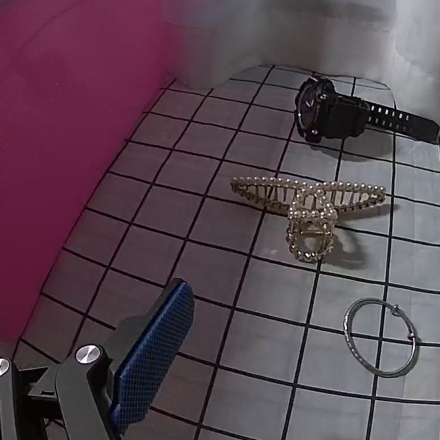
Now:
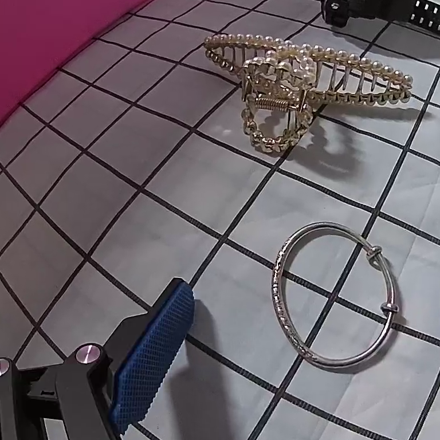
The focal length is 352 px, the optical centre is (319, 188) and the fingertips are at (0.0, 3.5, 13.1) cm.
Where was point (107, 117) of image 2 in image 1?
[169, 255]
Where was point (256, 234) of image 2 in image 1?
[325, 316]
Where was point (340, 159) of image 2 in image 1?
[354, 254]
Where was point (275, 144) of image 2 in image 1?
[314, 256]
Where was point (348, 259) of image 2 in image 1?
[380, 315]
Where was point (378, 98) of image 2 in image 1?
[364, 205]
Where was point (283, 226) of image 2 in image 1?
[338, 307]
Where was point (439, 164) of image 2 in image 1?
[411, 241]
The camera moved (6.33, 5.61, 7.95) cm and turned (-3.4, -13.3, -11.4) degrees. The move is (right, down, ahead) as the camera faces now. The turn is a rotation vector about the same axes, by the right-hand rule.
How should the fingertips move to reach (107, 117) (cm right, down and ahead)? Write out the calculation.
In image 1: (169, 255)
Lens distortion: too large to triangulate
Depth ≈ 16.9 cm
Right of the camera ≈ -11.9 cm
Down from the camera ≈ -4.0 cm
Offset = (right, down, depth) − fingertips = (-11.9, -4.0, 16.9) − (0.0, 3.5, 13.1) = (-11.9, -7.5, 3.8) cm
Would closing now pinch that exact spot? no
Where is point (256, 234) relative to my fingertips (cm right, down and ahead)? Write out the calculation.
In image 1: (325, 316)
Lens distortion: small
With the camera's turn undone = (325, 316) rotated by (3.4, 13.3, 11.4) degrees = (383, 302)
Shift in x = 383 − 256 = 127 px
Pixels from centre = 383 − 319 = 64 px
Depth = (focal length × move right − pixels from centre × move ahead) / shift = (352 × 6.33 − 64 × 7.95) / 127 = (2228.16 − 508.8) / 127 = 1719.36 / 127 = 13.5 cm
Right of the camera = (x − centre x) × depth / focal length = (256 − 319) × 13.5 / 352 = -2.4 cm
Down from the camera = (y − centre y) × depth / focal length = (234 − 188) × 13.5 / 352 = 1.8 cm
Offset = (right, down, depth) − fingertips = (-2.4, 1.8, 13.5) − (0.0, 3.5, 13.1) = (-2.4, -1.7, 0.4) cm
Would closing now pinch that exact spot? maybe
